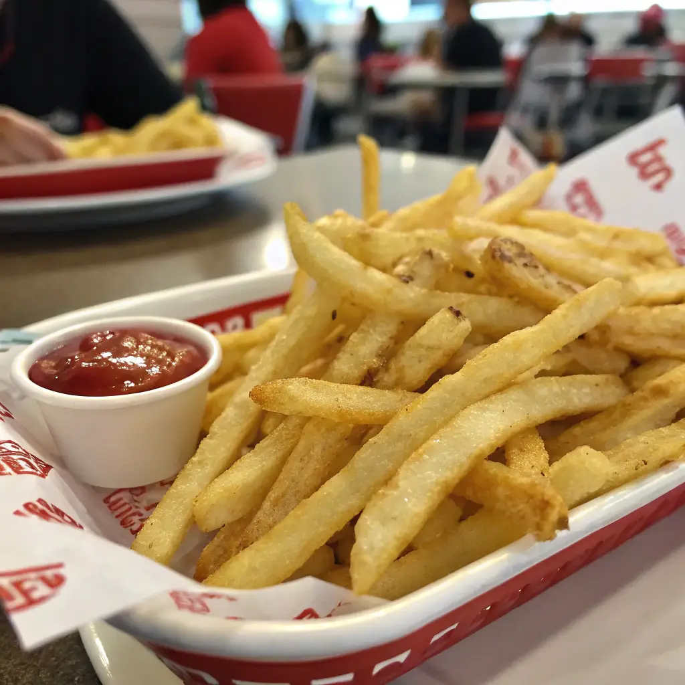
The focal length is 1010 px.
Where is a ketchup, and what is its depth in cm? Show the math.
Position in the image: (116, 363)
Endpoints: (29, 372), (205, 356)
Apparent span = sqrt((205 - 29)^2 + (372 - 356)^2) = 177 px
True span: about 5.4 cm
Depth = focal length * true span / apparent span = 1010 * 5.4 / 177 = 30.8 cm
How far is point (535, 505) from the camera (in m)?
0.239
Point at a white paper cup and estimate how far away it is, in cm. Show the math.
Position in the image: (123, 419)
Endpoints: (43, 415), (203, 405)
Apparent span = sqrt((203 - 43)^2 + (415 - 405)^2) = 160 px
True span: about 4.8 cm
Depth = focal length * true span / apparent span = 1010 * 4.8 / 160 = 30.3 cm
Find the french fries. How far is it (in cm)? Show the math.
Position in the image: (233, 428)
Endpoints: (144, 555), (327, 292)
Apparent span = sqrt((327 - 144)^2 + (555 - 292)^2) = 320 px
True span: about 9.2 cm
Depth = focal length * true span / apparent span = 1010 * 9.2 / 320 = 29.0 cm
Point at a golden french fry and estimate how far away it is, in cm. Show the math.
Position in the image: (410, 437)
Endpoints: (219, 585), (609, 280)
Apparent span = sqrt((609 - 219)^2 + (585 - 280)^2) = 495 px
True span: about 12.8 cm
Depth = focal length * true span / apparent span = 1010 * 12.8 / 495 = 26.1 cm
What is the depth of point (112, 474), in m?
0.303
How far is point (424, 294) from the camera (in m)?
0.294
